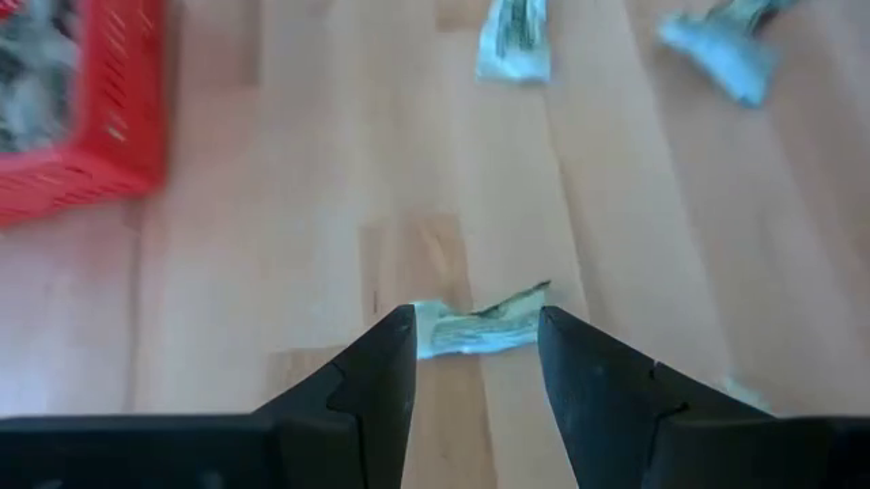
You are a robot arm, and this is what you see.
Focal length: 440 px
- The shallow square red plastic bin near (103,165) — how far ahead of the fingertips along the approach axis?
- 0.065 m.
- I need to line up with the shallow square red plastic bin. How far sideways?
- Left: 0.134 m.
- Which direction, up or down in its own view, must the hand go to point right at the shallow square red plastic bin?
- Up.
